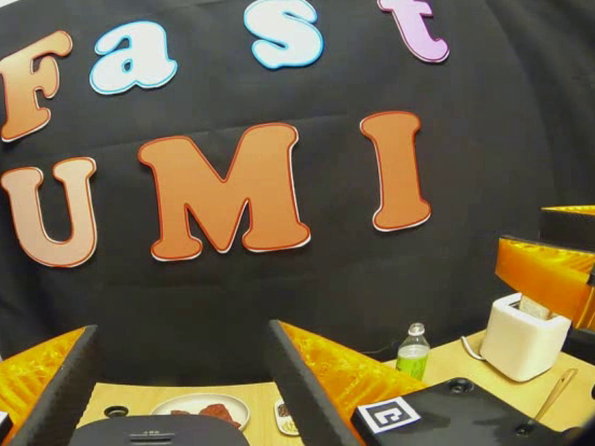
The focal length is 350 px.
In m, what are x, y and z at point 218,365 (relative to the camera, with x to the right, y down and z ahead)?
(-0.168, 0.410, 0.785)

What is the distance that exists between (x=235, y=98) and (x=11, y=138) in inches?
25.04

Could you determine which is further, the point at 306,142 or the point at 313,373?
the point at 306,142

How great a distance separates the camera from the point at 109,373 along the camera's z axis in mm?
761

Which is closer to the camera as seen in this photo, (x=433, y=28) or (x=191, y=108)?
(x=191, y=108)

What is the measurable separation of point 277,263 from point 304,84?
18.07 inches

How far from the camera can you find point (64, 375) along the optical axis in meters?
0.09

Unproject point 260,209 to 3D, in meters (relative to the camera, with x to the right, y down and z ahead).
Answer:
(-0.079, -0.033, 0.735)

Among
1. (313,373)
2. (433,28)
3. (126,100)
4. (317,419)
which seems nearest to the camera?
(317,419)

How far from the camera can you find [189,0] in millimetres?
703

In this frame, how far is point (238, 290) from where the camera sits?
758 mm

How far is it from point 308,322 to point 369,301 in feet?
0.50

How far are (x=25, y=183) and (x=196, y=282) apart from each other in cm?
55.3

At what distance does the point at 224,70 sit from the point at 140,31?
0.28 metres

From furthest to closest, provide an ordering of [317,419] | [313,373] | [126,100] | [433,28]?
[433,28], [126,100], [313,373], [317,419]

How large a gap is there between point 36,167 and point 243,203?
0.56 m

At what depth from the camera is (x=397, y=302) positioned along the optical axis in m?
0.82

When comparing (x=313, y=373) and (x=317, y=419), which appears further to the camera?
(x=313, y=373)

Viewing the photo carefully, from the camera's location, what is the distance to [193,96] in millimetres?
715

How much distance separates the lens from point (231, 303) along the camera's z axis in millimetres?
761

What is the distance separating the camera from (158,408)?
0.59 meters

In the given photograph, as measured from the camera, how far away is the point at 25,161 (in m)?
0.68

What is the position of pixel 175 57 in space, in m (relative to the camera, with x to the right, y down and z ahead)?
(-0.274, -0.460, 0.711)
